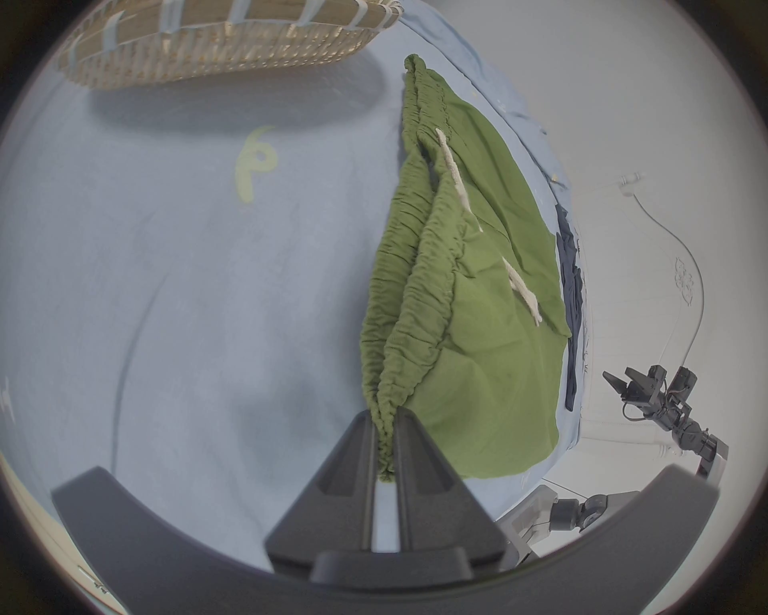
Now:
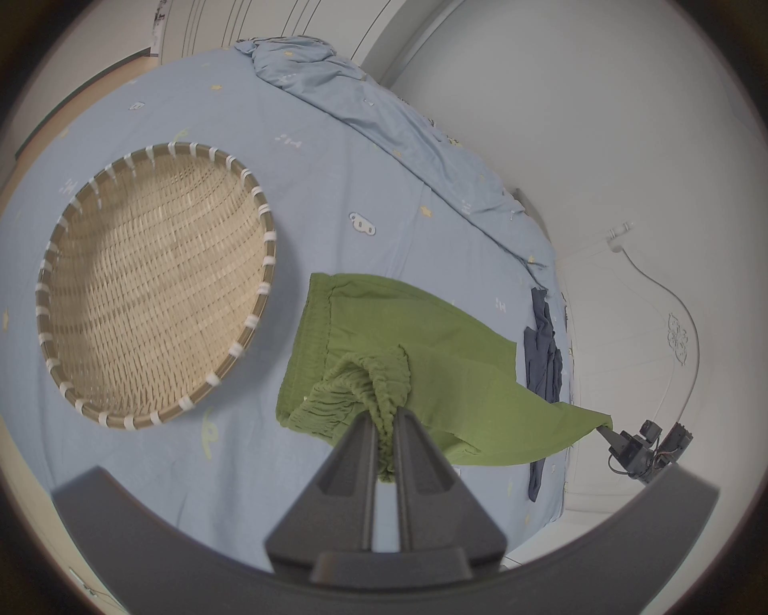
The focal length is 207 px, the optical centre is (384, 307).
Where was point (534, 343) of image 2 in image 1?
[563, 250]
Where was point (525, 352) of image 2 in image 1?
[559, 253]
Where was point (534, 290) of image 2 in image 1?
[558, 206]
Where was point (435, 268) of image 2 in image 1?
hidden
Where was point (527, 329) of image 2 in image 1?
[558, 234]
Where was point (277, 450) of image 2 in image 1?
[373, 212]
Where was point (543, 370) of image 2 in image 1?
[572, 278]
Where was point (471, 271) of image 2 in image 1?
[514, 155]
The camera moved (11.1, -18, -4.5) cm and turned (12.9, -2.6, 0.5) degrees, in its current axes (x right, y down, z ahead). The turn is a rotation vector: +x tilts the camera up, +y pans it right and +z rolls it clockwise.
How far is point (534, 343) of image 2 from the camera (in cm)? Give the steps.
Same point in image 1: (563, 250)
Lens distortion: too large to triangulate
Estimated depth: about 54.7 cm
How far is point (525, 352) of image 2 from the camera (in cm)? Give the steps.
Same point in image 1: (559, 253)
Lens distortion: too large to triangulate
Estimated depth: about 51.3 cm
